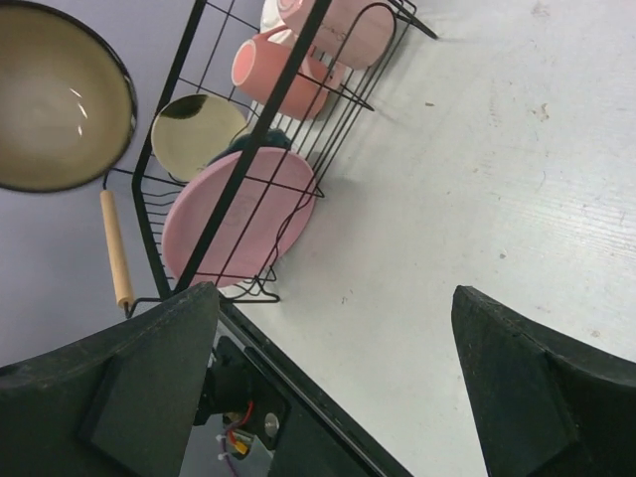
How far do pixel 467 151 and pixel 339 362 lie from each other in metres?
0.272

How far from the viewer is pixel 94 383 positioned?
0.248ft

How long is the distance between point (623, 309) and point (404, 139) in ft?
0.887

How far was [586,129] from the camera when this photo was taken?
32.6 cm

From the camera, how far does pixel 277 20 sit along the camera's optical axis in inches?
22.79

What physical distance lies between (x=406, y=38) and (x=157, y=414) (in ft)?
1.629

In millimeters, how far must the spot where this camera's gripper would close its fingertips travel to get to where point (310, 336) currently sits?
408

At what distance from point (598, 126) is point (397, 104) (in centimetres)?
22.0

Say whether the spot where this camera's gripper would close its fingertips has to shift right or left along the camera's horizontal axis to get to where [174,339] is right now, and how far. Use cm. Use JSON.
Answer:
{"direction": "left", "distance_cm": 4.2}

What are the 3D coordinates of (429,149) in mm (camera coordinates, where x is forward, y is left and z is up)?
(444, -117, 93)

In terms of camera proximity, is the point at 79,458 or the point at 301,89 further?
the point at 301,89

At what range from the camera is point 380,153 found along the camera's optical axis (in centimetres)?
49.8

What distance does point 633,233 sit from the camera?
29.1cm

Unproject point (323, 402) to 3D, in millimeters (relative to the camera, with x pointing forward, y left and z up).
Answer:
(508, -7, -194)

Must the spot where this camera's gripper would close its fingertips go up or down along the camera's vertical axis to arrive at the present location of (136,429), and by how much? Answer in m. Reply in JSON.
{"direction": "down", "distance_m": 0.022}

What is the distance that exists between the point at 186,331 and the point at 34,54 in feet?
0.968

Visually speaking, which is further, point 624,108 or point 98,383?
point 624,108

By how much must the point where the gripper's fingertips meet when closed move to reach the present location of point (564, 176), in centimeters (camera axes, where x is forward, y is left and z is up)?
(18.4, -19.3, 6.8)

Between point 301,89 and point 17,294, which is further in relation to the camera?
point 17,294

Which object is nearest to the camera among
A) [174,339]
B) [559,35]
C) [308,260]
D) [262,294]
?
[174,339]

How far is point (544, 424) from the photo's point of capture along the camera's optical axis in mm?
80

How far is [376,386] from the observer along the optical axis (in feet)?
1.481

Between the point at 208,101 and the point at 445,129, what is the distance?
397 millimetres

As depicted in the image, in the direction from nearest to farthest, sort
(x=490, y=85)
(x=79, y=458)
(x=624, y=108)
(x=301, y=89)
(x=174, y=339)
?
(x=79, y=458) < (x=174, y=339) < (x=624, y=108) < (x=490, y=85) < (x=301, y=89)

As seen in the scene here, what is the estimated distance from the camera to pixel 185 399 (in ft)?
0.388

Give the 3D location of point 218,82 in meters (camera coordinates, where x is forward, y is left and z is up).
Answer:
(0.719, 0.163, 0.257)

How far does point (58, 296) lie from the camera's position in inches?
28.41
